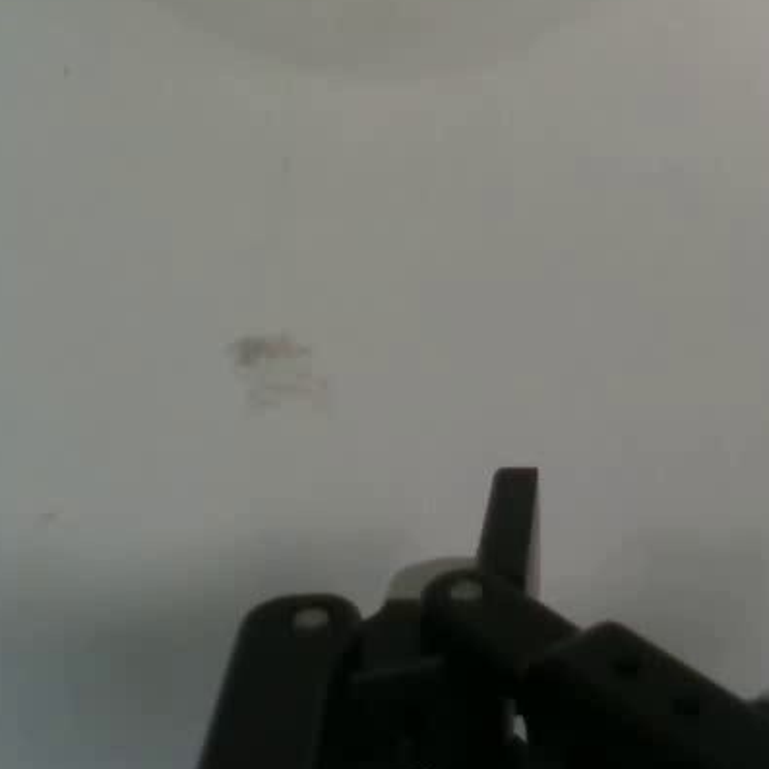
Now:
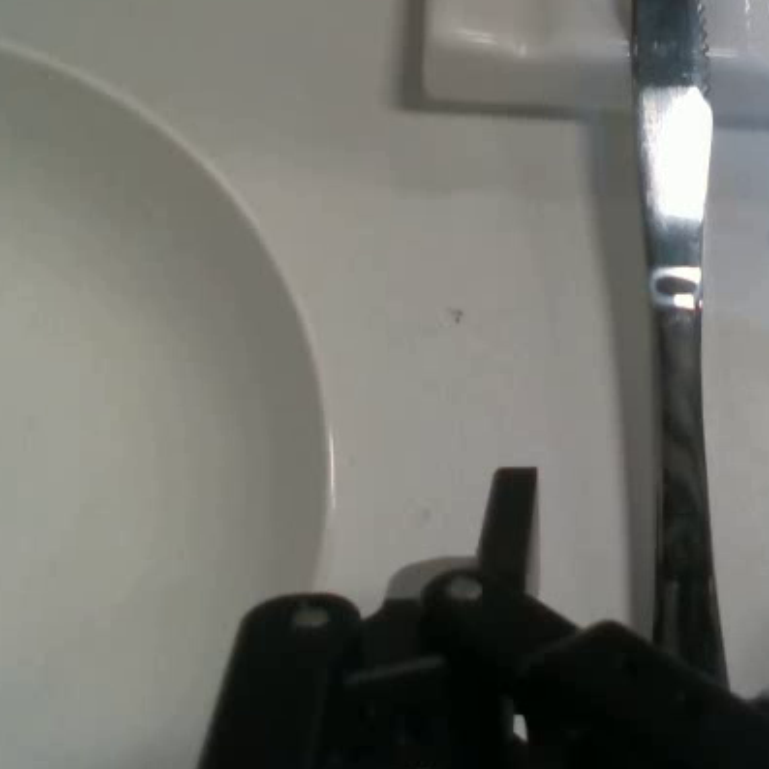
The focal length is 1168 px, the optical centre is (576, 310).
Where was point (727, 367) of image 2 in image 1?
out of view
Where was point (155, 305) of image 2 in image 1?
out of view
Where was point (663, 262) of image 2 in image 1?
out of view
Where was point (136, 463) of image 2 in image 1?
out of view
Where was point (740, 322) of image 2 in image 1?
out of view
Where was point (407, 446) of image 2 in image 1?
out of view
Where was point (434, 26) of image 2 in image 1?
out of view
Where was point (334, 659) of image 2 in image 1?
on the gripper
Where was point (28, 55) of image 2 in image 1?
out of view
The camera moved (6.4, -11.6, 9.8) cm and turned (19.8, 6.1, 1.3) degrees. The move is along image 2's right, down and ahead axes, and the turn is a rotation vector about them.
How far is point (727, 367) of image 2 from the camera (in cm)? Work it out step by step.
Match in image 1: out of view, so can't triangulate
Estimated depth ≈ 26.3 cm
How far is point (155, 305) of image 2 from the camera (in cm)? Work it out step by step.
Match in image 1: out of view, so can't triangulate
Estimated depth ≈ 23.7 cm
